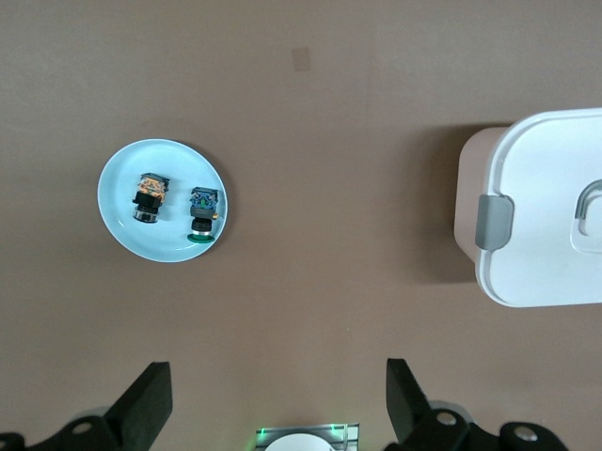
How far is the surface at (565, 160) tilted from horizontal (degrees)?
3°
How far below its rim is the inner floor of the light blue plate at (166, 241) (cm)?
1.4 cm
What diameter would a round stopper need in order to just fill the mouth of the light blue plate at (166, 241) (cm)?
17.3 cm
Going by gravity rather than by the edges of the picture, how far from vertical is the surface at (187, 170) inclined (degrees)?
87°
